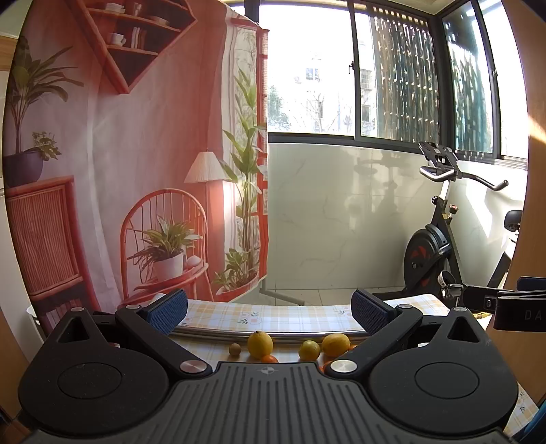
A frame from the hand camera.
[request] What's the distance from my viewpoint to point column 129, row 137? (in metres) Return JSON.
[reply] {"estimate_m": 0.66}
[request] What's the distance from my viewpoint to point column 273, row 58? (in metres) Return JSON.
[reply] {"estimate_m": 1.40}
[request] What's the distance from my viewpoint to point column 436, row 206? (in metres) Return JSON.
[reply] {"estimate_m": 1.19}
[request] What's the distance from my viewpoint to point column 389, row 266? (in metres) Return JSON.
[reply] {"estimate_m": 1.67}
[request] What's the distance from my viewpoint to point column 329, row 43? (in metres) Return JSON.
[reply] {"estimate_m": 1.36}
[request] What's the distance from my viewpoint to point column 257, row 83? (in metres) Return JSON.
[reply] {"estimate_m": 1.16}
